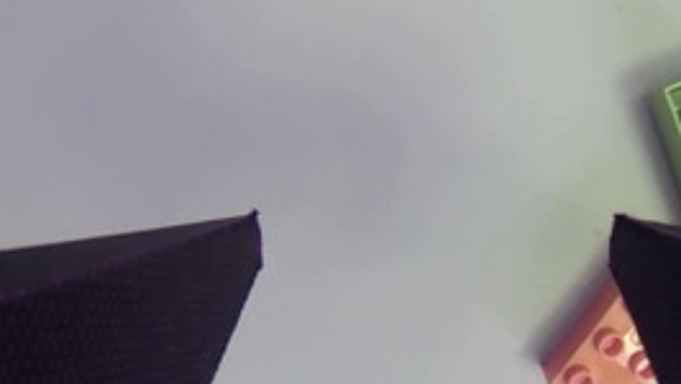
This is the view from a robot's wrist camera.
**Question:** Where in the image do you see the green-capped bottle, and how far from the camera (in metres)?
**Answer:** I can't spot any green-capped bottle.

